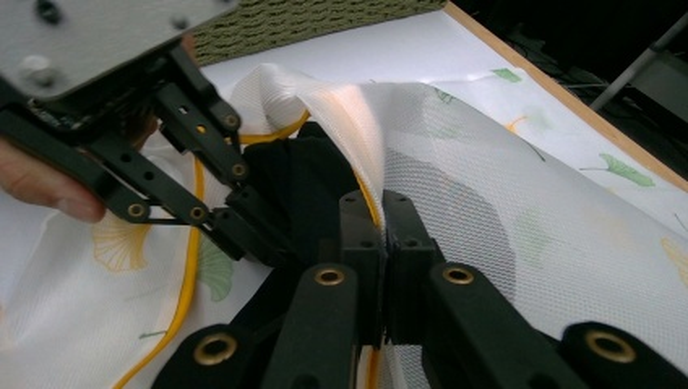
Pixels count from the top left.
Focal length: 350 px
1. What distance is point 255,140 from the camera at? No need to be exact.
Close to 0.17 m.
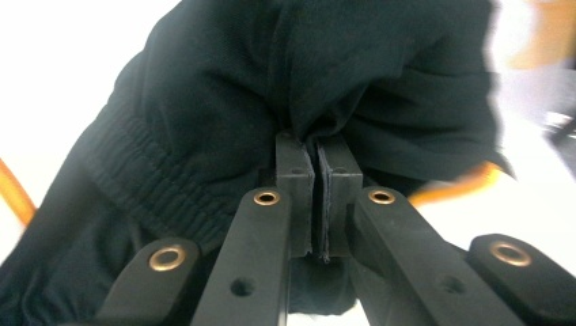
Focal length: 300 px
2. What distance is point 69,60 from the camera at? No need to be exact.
Close to 0.24 m.
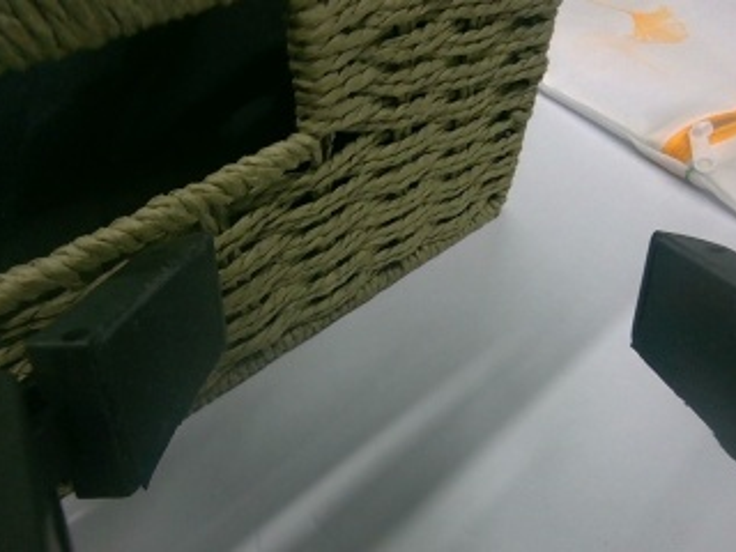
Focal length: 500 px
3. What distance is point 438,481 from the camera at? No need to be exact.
Close to 0.13 m.
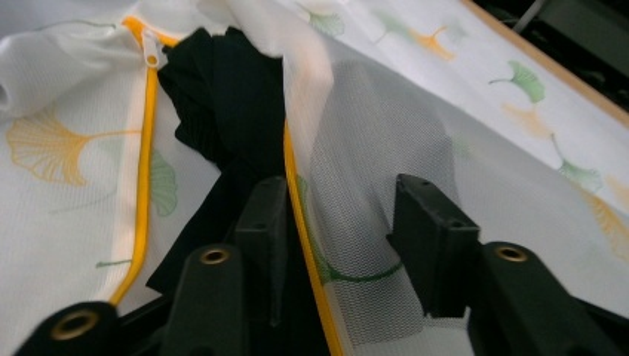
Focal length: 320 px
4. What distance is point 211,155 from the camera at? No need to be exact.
Close to 0.19 m.
